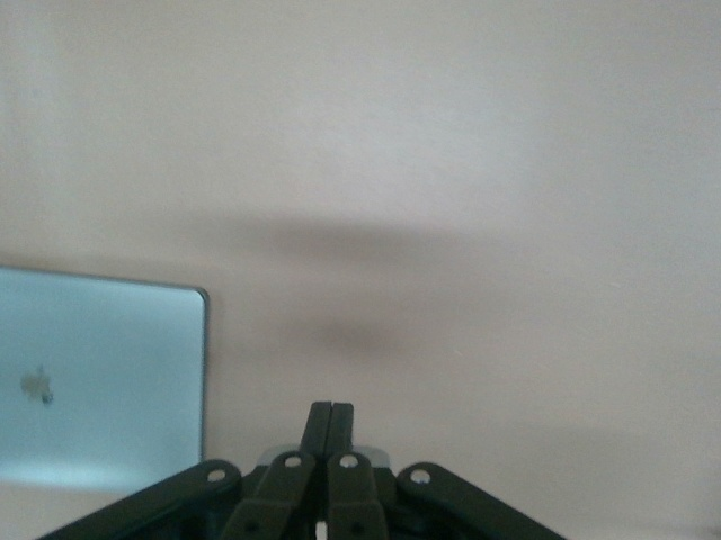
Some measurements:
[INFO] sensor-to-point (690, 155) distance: 354 mm
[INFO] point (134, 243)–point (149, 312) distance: 61 mm
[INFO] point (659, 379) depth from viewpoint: 394 mm
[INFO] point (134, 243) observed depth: 378 mm
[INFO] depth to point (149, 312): 378 mm
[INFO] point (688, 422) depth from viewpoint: 402 mm
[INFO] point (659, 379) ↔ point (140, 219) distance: 484 mm
